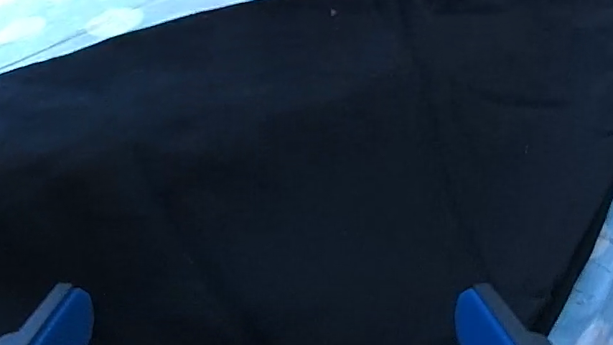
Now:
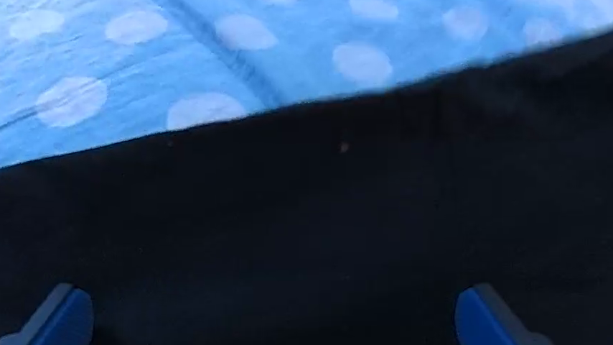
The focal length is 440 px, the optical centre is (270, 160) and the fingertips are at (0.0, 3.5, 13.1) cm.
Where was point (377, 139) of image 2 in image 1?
[353, 17]
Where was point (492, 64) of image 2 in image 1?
out of view
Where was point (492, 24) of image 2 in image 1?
out of view
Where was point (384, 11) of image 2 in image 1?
out of view
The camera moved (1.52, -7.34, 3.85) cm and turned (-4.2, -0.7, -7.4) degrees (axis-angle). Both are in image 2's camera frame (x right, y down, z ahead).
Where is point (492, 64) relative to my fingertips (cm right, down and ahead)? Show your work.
In image 1: out of view, so can't triangulate
Depth by eye ≈ 20.0 cm
Right of the camera ≈ 11.4 cm
Down from the camera ≈ -4.9 cm
Offset = (right, down, depth) - fingertips = (11.4, -4.9, 20.0) - (0.0, 3.5, 13.1) = (11.4, -8.4, 6.9) cm
If I closed now, would that point be between the fingertips? no
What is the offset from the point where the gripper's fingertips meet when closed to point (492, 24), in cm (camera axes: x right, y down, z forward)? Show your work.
In image 1: out of view, so can't triangulate
Depth by eye ≈ 24.8 cm
Right of the camera ≈ 14.4 cm
Down from the camera ≈ -8.8 cm
Offset = (right, down, depth) - fingertips = (14.4, -8.8, 24.8) - (0.0, 3.5, 13.1) = (14.4, -12.3, 11.7) cm
If I closed now, would that point be between the fingertips? no
